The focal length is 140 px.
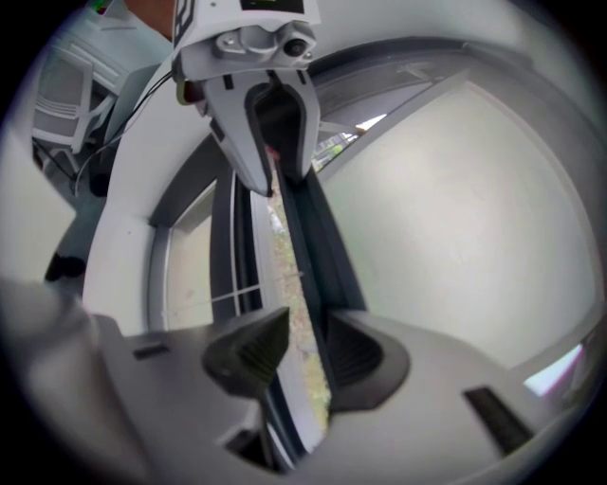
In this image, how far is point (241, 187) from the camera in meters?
0.215

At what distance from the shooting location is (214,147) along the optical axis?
1.137ft

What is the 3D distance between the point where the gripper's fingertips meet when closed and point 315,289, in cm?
2.1

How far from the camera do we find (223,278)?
165 millimetres

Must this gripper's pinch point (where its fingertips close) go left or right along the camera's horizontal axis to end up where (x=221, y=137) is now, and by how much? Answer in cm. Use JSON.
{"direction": "left", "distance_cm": 5.6}

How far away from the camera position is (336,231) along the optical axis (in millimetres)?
125

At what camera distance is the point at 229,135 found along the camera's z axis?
7.8 cm

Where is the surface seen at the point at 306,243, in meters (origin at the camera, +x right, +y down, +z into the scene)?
(0.000, 0.005, 0.133)

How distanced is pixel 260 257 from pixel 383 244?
323mm

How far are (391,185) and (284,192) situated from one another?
36.1cm

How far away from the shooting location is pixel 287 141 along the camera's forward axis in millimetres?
130

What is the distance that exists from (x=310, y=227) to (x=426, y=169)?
394 millimetres

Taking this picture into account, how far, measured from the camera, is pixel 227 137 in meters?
0.078

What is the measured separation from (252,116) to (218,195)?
0.202 m

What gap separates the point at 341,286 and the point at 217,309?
0.534 ft

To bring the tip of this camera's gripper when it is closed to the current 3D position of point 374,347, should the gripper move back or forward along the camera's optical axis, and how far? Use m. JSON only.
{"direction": "back", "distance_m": 0.052}

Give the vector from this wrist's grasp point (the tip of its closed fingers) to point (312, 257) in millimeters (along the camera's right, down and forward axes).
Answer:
(12, -36, 21)

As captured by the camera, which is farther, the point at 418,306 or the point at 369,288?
the point at 369,288

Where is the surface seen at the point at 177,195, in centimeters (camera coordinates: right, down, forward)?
(-52.5, -17.6, 45.1)

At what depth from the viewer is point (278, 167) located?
0.484ft

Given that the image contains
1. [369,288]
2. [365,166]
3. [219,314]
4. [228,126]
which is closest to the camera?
[228,126]

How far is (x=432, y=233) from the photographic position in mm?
276

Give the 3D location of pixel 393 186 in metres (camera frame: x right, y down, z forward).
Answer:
(0.245, -0.150, 0.355)

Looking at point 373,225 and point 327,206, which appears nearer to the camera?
point 327,206

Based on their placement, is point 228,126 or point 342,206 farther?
point 342,206

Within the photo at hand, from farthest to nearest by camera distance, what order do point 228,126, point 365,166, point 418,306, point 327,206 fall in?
point 365,166 > point 418,306 > point 327,206 > point 228,126

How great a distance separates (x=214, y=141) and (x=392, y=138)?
54.8 centimetres
